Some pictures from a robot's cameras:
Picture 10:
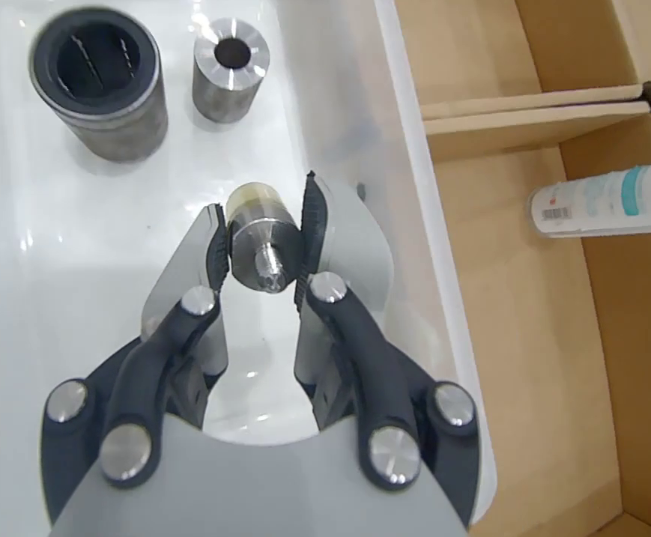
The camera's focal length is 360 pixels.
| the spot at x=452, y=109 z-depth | 18.5 centimetres |
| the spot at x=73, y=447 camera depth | 6.3 centimetres |
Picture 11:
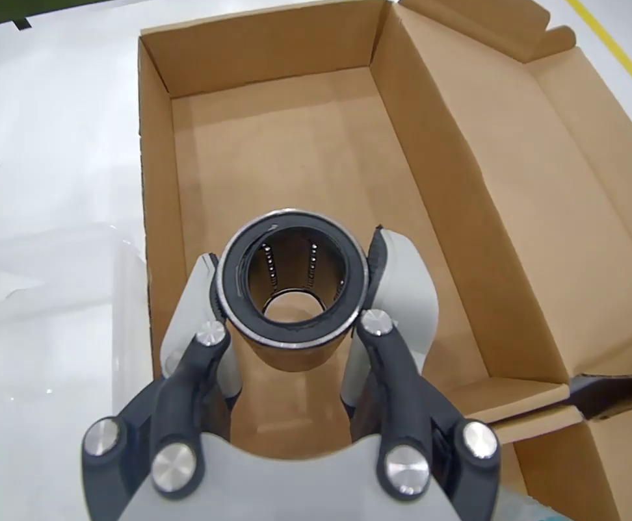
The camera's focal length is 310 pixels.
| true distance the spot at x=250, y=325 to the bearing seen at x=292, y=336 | 1.4 centimetres |
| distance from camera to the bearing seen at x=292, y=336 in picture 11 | 9.7 centimetres |
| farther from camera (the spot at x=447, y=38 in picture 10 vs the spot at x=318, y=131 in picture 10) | The spot at x=447, y=38 in picture 10 |
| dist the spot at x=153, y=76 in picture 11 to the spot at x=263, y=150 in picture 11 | 10.8 centimetres |
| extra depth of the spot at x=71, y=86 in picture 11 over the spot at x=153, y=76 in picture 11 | 5.4 centimetres |
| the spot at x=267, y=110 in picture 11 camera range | 29.1 centimetres |
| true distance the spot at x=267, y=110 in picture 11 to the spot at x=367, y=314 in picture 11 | 26.2 centimetres |
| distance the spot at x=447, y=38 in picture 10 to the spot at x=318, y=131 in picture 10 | 14.5 centimetres |
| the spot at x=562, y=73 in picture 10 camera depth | 27.6 centimetres |
